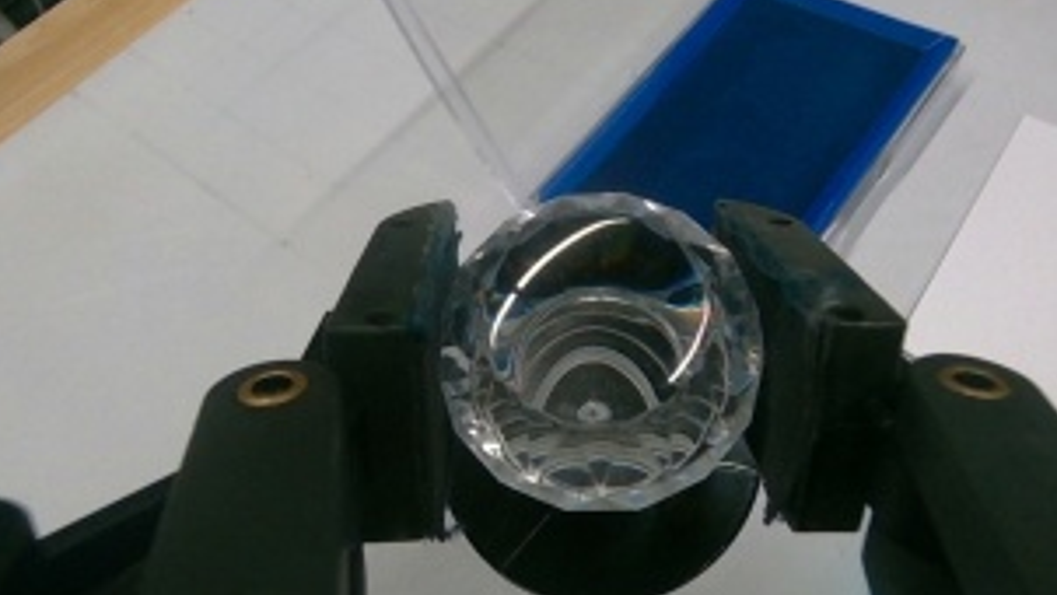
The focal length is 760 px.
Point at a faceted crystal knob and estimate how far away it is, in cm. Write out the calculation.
Location: (600, 316)
Edge pixels: (602, 197), (602, 509)
Apparent span = 509 - 197 = 312 px
True span ~ 4.0 cm
Depth = focal length * true span / apparent span = 760 * 4.0 / 312 = 9.7 cm
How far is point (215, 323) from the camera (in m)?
0.261
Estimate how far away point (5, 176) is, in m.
0.313
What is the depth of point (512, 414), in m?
0.094
